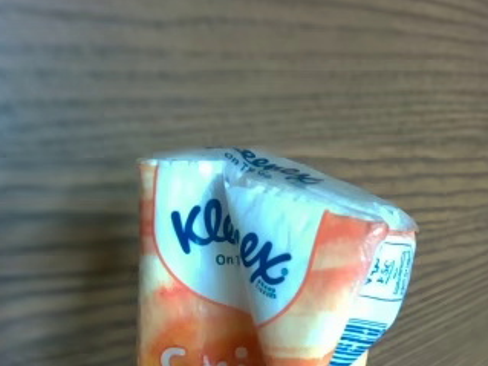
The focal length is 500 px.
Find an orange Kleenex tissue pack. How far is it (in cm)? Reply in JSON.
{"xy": [277, 250], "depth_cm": 8.2}
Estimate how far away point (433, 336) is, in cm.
28.3
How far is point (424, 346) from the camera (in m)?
0.28
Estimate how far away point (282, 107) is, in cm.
20.8
